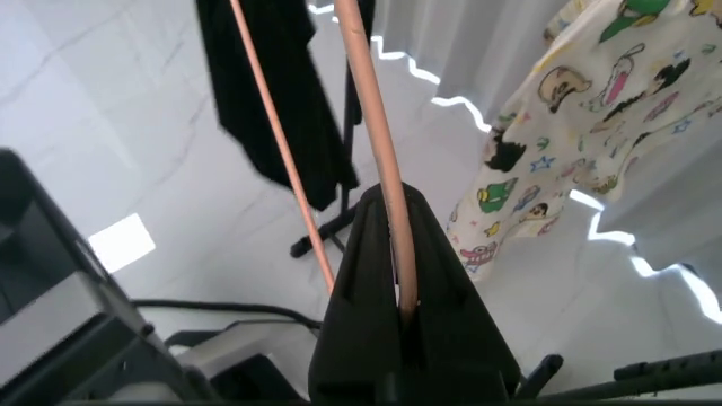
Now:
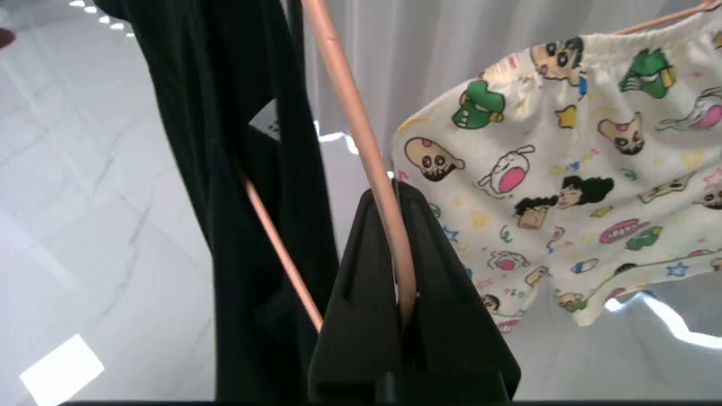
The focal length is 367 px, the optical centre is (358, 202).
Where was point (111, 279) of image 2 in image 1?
[169, 152]
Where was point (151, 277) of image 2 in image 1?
[204, 158]
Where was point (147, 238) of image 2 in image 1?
[204, 123]
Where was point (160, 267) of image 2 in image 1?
[213, 151]
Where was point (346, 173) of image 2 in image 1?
[401, 95]
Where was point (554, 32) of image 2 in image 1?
out of view
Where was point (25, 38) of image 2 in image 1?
out of view
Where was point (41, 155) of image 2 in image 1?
[117, 30]
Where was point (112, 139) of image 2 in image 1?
[181, 25]
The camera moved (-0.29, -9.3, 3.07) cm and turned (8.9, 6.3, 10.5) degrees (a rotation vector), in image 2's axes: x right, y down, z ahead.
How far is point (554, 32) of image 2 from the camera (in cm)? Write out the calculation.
In image 1: out of view, so can't triangulate
Estimated depth ≈ 84.9 cm
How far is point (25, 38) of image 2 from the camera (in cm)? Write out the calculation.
In image 1: out of view, so can't triangulate
Estimated depth ≈ 210.8 cm
